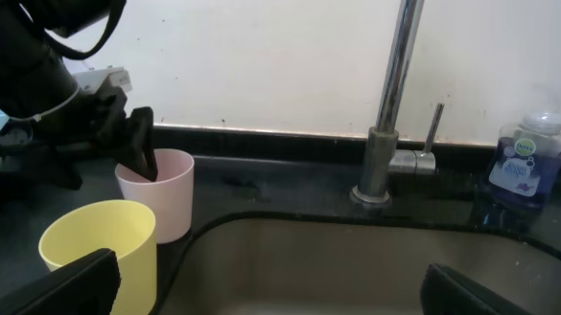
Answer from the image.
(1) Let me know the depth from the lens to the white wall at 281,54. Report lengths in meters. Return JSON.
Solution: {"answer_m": 0.458}
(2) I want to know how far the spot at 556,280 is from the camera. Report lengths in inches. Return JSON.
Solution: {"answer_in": 14.3}
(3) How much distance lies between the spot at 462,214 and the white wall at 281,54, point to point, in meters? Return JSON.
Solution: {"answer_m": 0.329}
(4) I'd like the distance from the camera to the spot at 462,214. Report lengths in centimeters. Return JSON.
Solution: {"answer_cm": 41.2}
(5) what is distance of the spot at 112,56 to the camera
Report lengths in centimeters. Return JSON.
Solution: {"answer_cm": 46.4}
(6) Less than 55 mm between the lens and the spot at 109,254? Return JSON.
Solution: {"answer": false}
